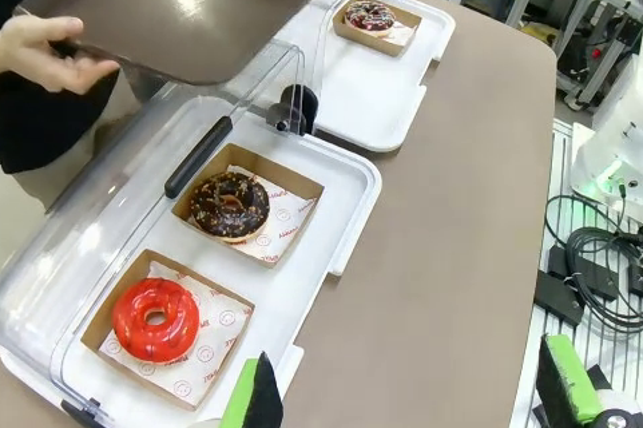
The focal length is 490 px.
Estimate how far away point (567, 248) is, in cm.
84.8
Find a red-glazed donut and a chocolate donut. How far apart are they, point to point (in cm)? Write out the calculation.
Red-glazed donut: at (165, 341), depth ≈ 44.1 cm
Chocolate donut: at (229, 206), depth ≈ 55.7 cm
Difference across the image ≈ 14.0 cm
Depth difference = 55.7 − 44.1 = 11.6 cm
Straight-line distance = √(difference across the image² + depth difference²) = √(14.0² + 11.6²) = 18.2 cm
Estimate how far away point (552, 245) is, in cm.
86.3
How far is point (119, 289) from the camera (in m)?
0.470
